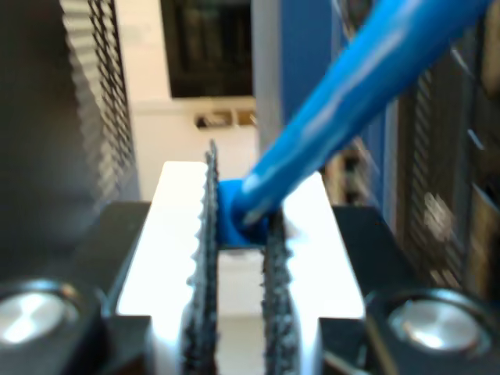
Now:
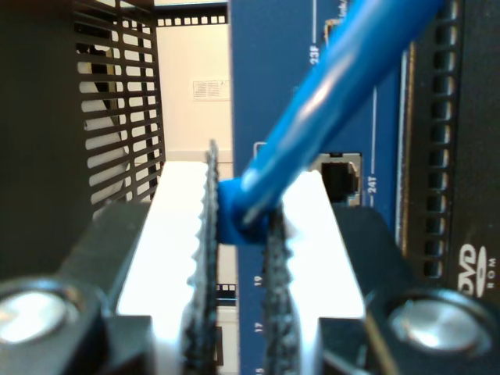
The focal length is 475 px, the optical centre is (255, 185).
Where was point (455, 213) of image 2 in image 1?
[429, 184]
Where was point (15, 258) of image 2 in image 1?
[42, 225]
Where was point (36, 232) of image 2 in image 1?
[54, 201]
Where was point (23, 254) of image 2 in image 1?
[48, 221]
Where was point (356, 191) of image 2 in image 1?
[366, 172]
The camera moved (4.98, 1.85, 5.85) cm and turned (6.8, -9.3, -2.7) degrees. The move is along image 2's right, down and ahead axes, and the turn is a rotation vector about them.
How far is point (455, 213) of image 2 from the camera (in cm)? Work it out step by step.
Match in image 1: (429, 184)
Lens distortion: small
Without the rotation = (429, 184) rotated by (-6.8, 9.3, 2.7) degrees = (523, 254)
Shift in x = 523 − 455 = 68 px
Pixels from centre = 523 − 255 = 268 px
Depth = (focal length × move right − pixels from centre × move ahead) / shift = (475 × 4.98 − 268 × 5.85) / 68 = (2365.5 − 1567.8) / 68 = 797.7 / 68 = 11.7 cm
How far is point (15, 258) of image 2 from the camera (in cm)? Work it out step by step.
Match in image 1: (42, 225)
Lens distortion: small
Without the rotation = (42, 225) rotated by (-6.8, 9.3, 2.7) degrees = (124, 271)
Shift in x = 124 − 15 = 109 px
Pixels from centre = 124 − 255 = -131 px
Depth = (focal length × move right − pixels from centre × move ahead) / shift = (475 × 4.98 − (-131) × 5.85) / 109 = (2365.5 − (-766.35)) / 109 = 3131.85 / 109 = 28.7 cm
